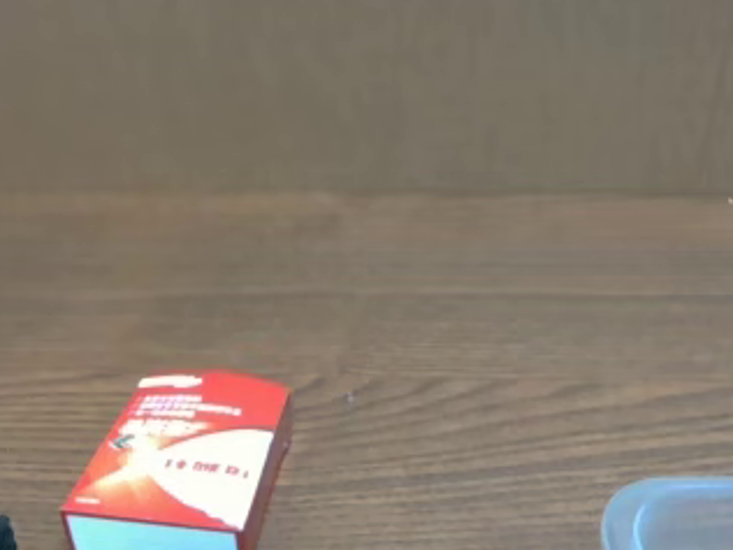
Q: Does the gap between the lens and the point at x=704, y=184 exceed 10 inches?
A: Yes.
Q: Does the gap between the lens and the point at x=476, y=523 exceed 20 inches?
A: No.
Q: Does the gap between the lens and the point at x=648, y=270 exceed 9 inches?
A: Yes.
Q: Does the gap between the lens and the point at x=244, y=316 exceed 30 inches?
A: No.
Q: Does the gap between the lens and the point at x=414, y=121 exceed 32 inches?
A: No.
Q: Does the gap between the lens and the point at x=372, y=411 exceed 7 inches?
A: Yes.
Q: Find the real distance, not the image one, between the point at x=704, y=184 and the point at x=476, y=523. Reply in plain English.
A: The real-world distance between the point at x=704, y=184 and the point at x=476, y=523 is approximately 16.2 inches.
